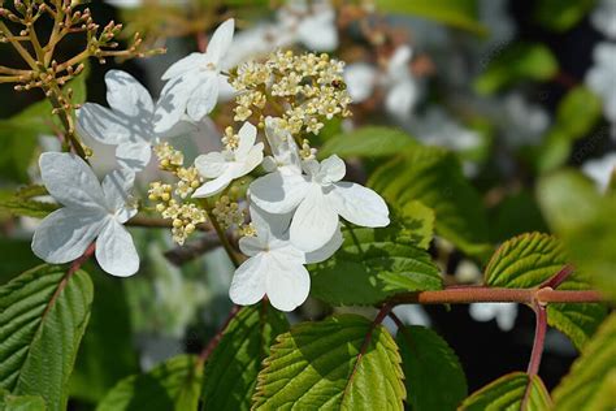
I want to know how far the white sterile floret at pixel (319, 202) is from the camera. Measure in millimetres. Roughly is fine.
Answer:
331
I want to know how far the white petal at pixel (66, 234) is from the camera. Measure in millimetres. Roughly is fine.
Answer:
344
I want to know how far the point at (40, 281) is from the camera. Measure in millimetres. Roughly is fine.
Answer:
377
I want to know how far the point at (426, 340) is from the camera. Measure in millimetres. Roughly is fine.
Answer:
375
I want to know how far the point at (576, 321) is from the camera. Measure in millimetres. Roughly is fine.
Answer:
370
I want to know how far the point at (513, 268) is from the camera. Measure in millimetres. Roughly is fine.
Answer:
357
